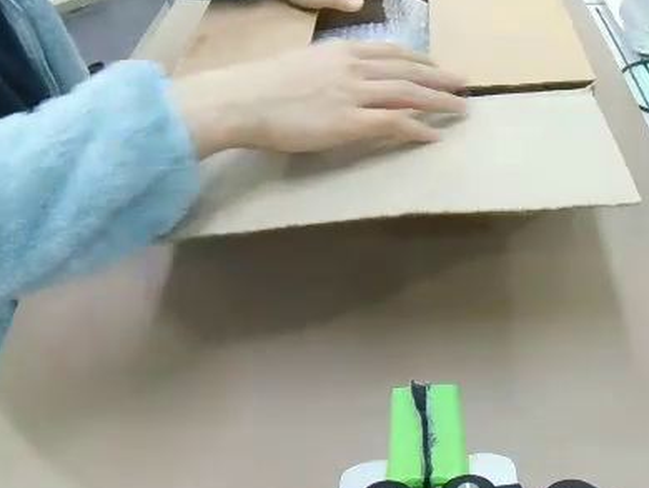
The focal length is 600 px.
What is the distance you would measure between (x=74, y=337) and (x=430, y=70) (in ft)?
1.167

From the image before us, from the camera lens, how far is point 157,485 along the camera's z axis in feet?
1.242

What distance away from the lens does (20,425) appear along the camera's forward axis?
0.431 m

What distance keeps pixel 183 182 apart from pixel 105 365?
189 millimetres

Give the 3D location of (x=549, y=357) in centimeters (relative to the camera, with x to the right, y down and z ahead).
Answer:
(15.1, 7.6, 38.0)

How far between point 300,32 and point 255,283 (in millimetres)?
232

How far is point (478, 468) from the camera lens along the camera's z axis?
11.6 centimetres

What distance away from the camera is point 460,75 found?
1.402 feet

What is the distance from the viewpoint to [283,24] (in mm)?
549

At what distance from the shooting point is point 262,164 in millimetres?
418

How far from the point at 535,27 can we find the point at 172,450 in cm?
43.6

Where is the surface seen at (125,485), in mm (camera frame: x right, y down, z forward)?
(-141, 166, 382)

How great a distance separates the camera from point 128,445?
0.404 m

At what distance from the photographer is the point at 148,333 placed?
466mm

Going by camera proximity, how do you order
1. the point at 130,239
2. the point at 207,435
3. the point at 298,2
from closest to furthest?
the point at 130,239 → the point at 207,435 → the point at 298,2

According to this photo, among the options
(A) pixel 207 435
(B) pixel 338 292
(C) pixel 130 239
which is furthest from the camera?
(B) pixel 338 292

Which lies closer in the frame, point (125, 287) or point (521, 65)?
point (521, 65)

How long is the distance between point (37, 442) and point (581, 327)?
1.367 ft

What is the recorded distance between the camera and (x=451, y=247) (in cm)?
46.0

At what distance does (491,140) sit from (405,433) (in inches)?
11.24

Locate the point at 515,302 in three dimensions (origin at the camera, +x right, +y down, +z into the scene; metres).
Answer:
(0.136, 0.042, 0.416)

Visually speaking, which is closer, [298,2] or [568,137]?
[568,137]
